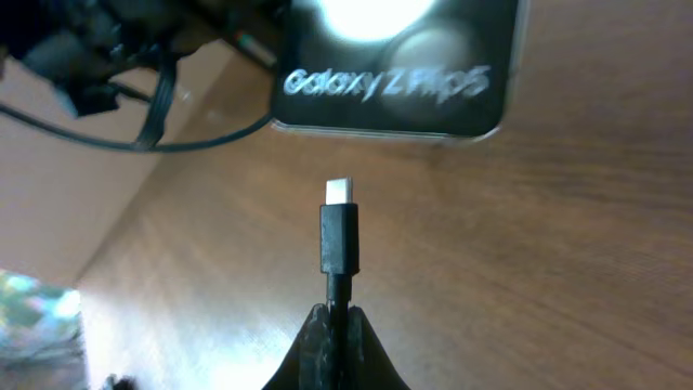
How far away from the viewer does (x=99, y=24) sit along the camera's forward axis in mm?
141

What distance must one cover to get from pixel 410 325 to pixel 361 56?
166mm

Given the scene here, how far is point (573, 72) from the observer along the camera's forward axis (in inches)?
9.02

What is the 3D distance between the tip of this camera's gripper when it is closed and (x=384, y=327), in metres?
0.138

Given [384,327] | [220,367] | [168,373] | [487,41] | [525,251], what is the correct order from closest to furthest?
[487,41] → [525,251] → [384,327] → [220,367] → [168,373]

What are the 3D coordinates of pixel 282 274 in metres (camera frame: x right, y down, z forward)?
(-0.053, 0.070, 0.303)

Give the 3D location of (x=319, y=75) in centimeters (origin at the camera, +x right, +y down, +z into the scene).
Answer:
(-0.7, -3.6, 10.5)

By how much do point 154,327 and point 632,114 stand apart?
463mm

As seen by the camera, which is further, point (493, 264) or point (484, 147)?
point (484, 147)

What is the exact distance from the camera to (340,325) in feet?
0.275

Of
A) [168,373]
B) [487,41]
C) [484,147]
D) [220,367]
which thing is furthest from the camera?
[168,373]

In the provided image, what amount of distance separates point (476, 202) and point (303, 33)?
161 millimetres

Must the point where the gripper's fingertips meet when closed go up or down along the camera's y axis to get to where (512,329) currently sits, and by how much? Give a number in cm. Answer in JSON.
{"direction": "down", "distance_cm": 3.4}

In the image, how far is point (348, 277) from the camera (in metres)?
0.090

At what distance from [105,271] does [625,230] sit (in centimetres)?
66.7

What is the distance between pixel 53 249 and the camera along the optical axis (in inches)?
24.19

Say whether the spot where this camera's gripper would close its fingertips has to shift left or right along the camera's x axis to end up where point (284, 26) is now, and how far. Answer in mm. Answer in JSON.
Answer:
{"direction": "left", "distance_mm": 19}

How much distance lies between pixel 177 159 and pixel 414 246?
0.522 metres

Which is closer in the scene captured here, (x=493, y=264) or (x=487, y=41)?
(x=487, y=41)

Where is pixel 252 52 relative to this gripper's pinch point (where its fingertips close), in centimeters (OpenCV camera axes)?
(-3.7, -9.3, 4.9)

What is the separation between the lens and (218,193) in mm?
456

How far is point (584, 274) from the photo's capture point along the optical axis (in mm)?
170

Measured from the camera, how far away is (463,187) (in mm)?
237

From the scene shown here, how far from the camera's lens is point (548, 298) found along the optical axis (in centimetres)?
17.5

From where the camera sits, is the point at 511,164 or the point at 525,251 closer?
the point at 525,251

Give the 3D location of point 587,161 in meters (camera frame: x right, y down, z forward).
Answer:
(0.137, -0.018, 0.196)

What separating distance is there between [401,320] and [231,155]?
0.359 metres
